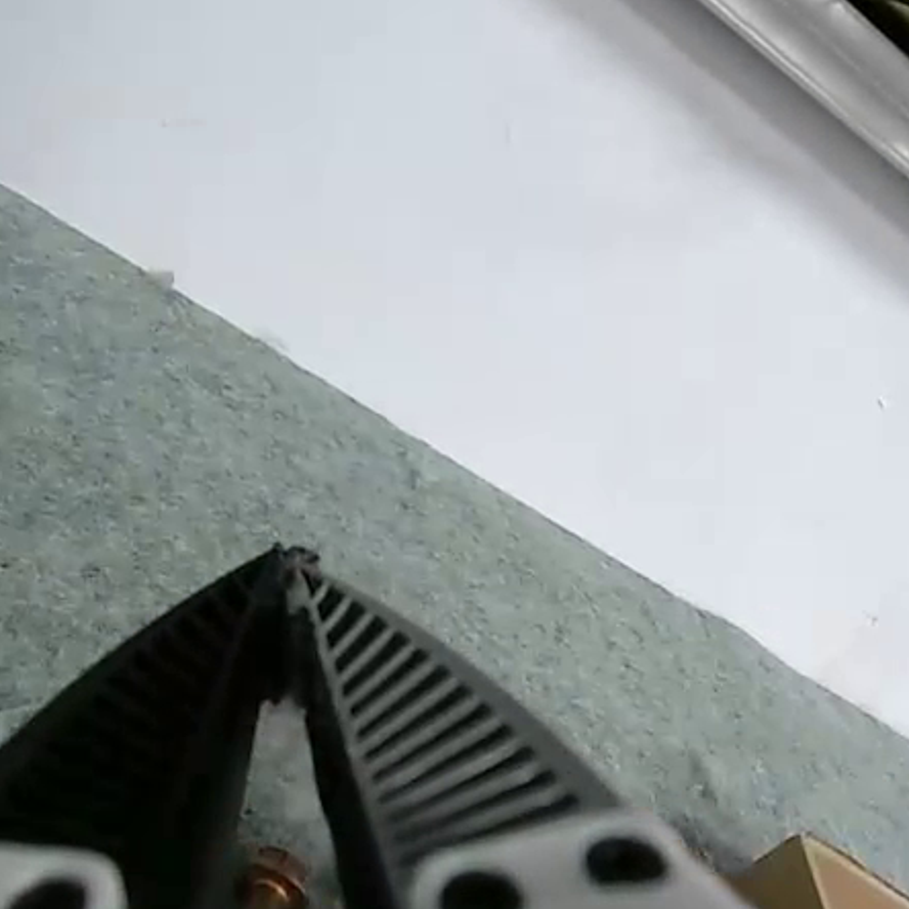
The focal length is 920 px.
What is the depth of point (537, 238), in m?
0.440
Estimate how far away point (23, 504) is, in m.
0.295
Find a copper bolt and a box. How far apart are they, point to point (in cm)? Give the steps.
Copper bolt: pixel (277, 875), depth ≈ 23.5 cm
Box: pixel (819, 895), depth ≈ 32.3 cm
Gap across the image ≈ 19.2 cm
Depth gap = 32.3 - 23.5 = 8.8 cm
Straight-line distance = √(gap across the image² + depth gap²) = √(19.2² + 8.8²) = 21.1 cm
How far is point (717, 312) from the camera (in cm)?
45.8
